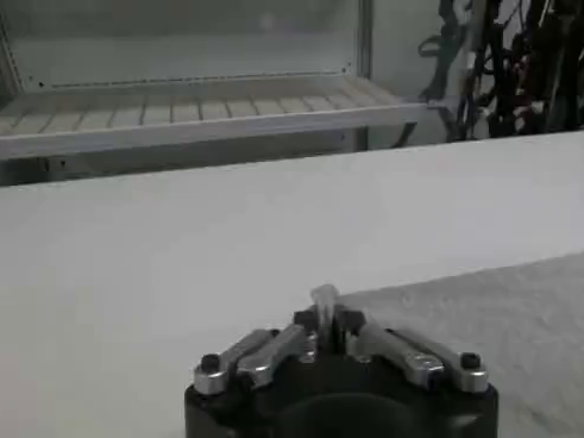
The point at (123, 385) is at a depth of 19.1 centimetres.
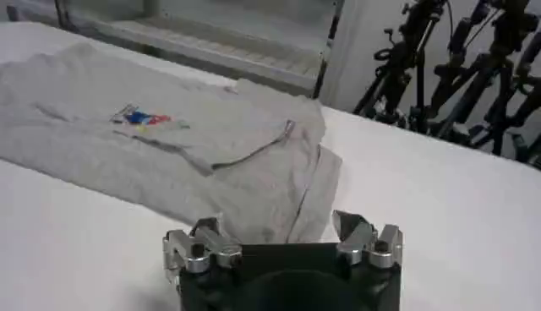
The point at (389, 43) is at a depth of 118.7 centimetres.
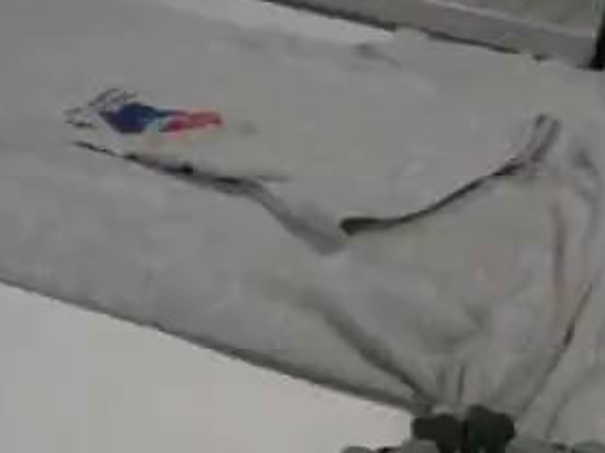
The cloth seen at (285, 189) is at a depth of 34.5 centimetres.
